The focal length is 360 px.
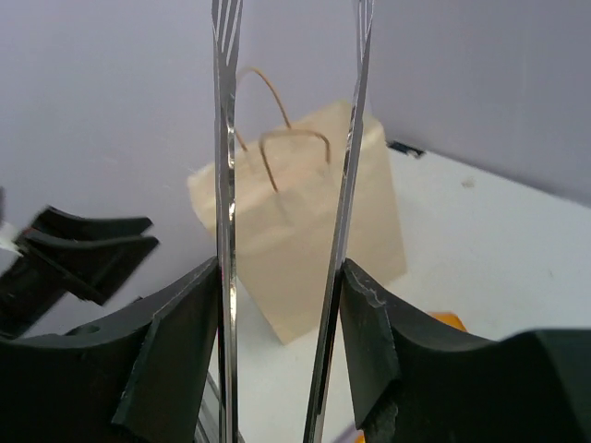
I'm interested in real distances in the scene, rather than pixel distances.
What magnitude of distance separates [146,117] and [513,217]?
0.71 m

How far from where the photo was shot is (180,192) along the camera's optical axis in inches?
30.00

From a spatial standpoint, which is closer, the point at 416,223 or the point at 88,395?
the point at 88,395

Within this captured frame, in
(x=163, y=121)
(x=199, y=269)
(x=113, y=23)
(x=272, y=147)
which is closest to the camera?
(x=199, y=269)

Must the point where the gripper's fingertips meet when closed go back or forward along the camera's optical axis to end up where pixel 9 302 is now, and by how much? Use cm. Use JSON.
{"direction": "forward", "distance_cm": 21.2}

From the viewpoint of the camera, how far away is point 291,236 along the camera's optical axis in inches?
17.56

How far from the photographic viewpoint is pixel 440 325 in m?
0.08

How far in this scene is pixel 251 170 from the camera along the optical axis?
52.8 centimetres

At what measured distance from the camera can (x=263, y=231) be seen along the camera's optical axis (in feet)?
1.39

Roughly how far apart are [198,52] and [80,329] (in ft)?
2.27

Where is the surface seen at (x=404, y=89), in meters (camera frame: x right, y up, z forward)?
(0.251, 0.321, 0.836)

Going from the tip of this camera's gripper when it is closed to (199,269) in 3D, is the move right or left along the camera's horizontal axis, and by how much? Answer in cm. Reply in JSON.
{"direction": "left", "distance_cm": 2.8}

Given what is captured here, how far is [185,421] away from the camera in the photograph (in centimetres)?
10.0

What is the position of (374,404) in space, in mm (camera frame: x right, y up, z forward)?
(19, -42, 85)

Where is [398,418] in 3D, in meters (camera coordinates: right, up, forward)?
(0.020, -0.037, 0.069)

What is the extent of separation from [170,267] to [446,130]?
700 millimetres

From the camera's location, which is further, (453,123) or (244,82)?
(453,123)

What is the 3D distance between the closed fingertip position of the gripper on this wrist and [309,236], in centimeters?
31.3

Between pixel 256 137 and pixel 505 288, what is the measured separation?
0.56 m

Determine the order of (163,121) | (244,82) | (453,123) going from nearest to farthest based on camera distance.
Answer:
(163,121)
(244,82)
(453,123)

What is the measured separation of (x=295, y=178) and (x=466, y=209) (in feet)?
1.24

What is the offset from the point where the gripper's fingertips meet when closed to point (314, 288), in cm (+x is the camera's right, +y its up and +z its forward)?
(3.4, -7.4, 38.2)

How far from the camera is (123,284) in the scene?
38.7 centimetres

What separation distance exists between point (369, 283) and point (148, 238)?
331mm

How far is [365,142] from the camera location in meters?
0.45

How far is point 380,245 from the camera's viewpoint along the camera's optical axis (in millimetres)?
559

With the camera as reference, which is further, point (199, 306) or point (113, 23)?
point (113, 23)
